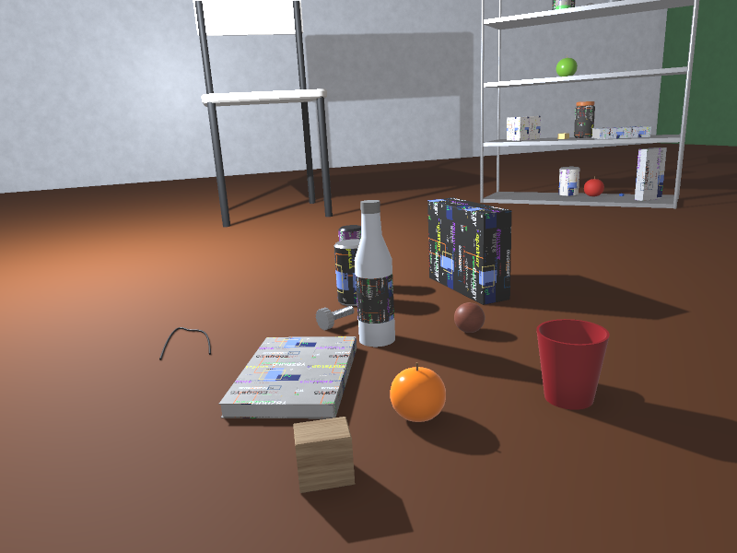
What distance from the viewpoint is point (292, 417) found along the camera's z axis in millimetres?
690

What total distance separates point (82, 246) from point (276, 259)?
753 millimetres

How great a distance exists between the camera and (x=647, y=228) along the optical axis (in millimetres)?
1614

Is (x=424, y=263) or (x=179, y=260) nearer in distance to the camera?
(x=424, y=263)

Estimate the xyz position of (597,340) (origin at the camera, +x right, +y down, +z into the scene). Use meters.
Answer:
(0.287, 0.080, 0.689)

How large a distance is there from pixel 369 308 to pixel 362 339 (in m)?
0.060

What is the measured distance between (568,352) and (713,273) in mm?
727

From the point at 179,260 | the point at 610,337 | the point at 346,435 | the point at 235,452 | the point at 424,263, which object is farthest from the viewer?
the point at 179,260

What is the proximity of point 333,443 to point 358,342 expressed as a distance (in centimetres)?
37.4

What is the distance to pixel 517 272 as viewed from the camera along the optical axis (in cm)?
125.0

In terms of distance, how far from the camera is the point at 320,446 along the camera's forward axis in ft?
1.767

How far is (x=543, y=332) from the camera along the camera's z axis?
70.5 centimetres

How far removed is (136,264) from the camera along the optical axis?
1512mm

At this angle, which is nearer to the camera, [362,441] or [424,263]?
[362,441]

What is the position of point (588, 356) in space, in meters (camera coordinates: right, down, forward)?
(0.257, 0.093, 0.642)

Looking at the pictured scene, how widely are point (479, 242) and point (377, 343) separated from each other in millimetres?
295

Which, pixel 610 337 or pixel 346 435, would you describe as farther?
pixel 610 337

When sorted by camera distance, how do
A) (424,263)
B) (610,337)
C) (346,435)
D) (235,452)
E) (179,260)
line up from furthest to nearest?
(179,260), (424,263), (610,337), (235,452), (346,435)

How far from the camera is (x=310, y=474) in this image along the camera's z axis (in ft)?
1.787

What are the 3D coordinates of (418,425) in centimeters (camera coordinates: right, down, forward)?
(6.0, 17.8, 65.8)

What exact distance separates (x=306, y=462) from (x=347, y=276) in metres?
0.557

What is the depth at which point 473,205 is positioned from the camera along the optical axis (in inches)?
43.40

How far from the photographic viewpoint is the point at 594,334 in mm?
693
